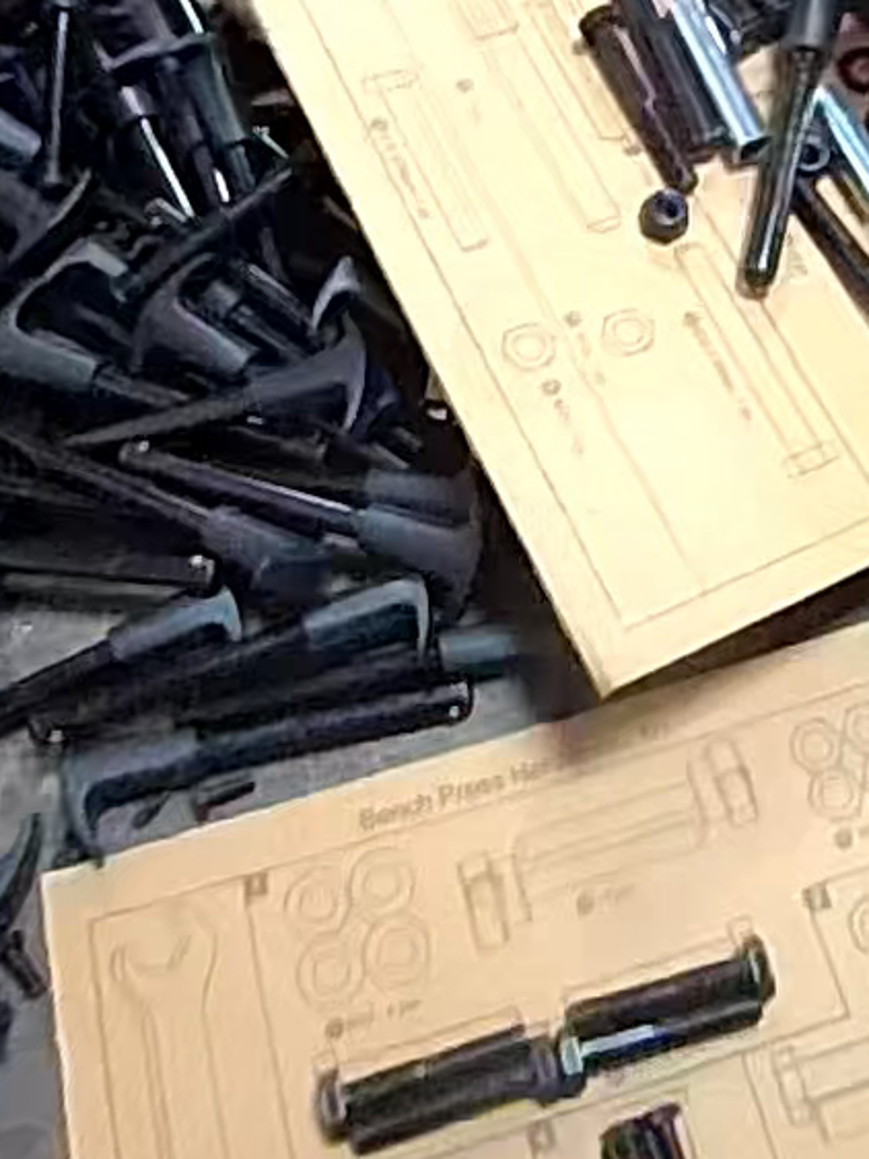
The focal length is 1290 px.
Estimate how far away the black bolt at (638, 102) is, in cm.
46.0
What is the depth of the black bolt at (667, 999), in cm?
37.5
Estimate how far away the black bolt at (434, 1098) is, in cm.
36.5
